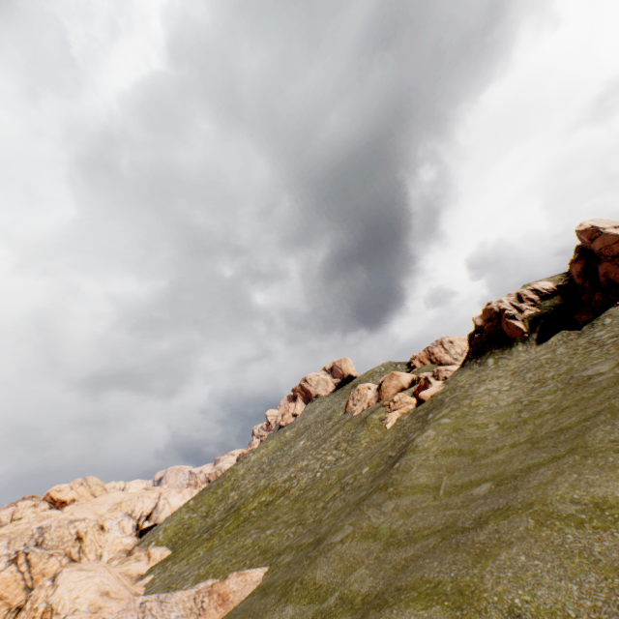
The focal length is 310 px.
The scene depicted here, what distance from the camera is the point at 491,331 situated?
1336 inches

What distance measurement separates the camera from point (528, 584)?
5246mm

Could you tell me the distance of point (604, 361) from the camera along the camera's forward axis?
16656 millimetres

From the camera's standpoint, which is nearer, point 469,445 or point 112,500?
point 469,445

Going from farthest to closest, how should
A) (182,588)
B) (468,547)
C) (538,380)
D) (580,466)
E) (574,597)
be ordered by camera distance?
(182,588) → (538,380) → (580,466) → (468,547) → (574,597)

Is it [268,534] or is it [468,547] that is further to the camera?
[268,534]

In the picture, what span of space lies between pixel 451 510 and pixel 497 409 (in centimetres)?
1096

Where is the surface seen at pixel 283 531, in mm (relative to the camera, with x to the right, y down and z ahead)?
(-2055, 17795, 24812)

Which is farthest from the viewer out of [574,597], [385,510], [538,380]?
[538,380]

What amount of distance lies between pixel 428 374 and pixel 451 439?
139ft

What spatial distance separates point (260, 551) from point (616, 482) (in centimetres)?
2417

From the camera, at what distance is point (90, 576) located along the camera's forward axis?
28375 millimetres

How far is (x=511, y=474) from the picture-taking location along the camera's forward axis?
10.4 meters

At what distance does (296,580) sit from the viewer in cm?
1183

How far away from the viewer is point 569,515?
251 inches

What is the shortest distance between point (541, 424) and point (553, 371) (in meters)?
9.03

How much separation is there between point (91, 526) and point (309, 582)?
77.0 meters

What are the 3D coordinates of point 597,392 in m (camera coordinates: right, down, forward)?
(12.42, 3.57, 13.36)

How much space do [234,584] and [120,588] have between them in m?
21.6

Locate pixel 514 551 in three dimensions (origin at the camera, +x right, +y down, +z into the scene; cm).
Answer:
(401, 475, 607)

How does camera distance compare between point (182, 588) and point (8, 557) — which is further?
point (8, 557)

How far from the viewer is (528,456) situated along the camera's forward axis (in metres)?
11.2

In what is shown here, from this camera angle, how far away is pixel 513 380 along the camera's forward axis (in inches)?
926
